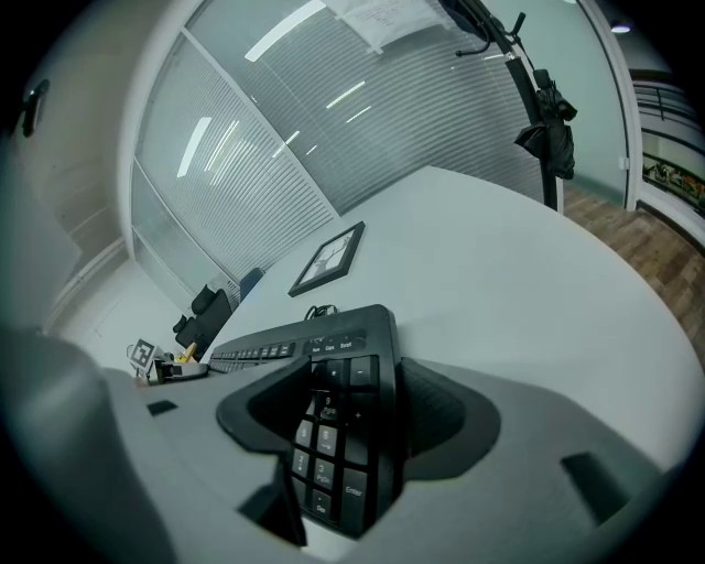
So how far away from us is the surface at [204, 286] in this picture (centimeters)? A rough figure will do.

~129 cm

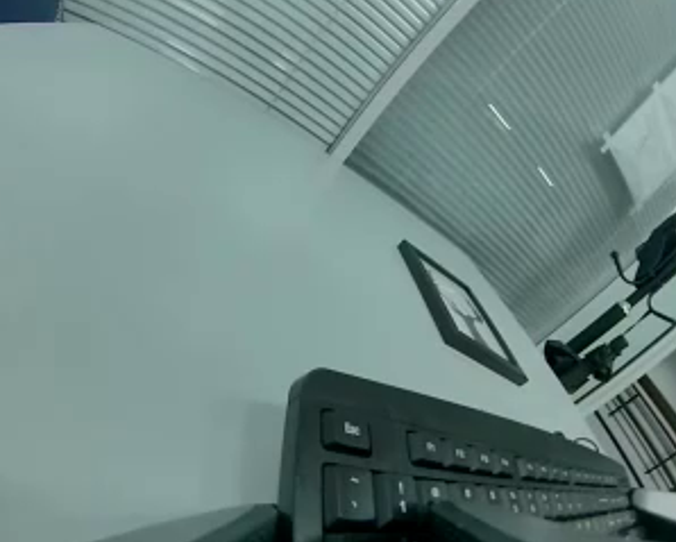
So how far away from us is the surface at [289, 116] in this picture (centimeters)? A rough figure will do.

~69 cm

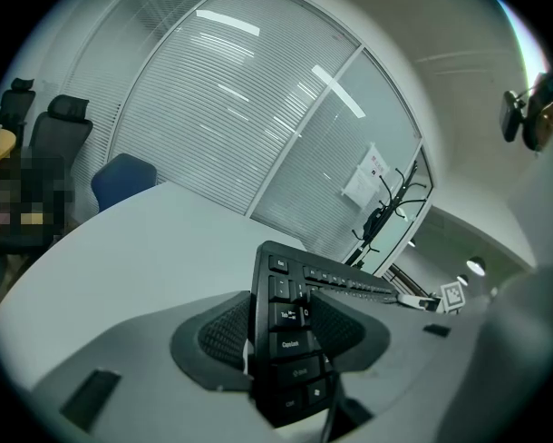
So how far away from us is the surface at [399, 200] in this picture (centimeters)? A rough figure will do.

~77 cm

